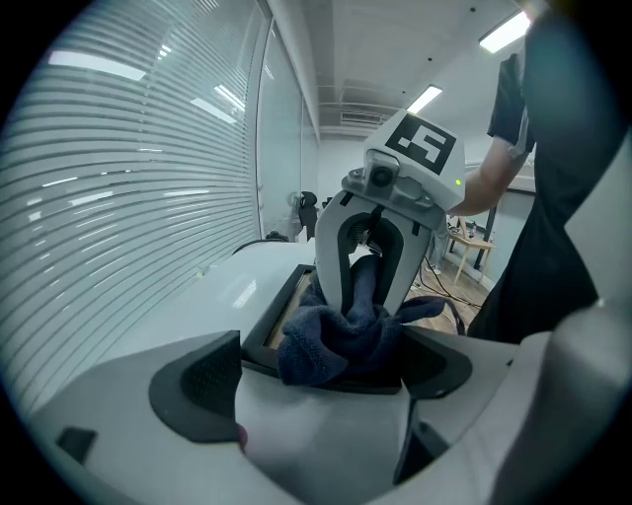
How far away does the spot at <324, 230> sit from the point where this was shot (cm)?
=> 12.9 centimeters
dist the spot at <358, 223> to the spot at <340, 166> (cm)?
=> 322.8 centimeters
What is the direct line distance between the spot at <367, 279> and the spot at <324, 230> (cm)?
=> 5.6 centimeters
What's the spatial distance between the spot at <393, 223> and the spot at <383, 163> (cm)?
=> 5.4 centimeters
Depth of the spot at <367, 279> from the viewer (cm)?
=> 12.0 centimeters
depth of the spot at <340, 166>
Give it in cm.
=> 279.8 centimeters
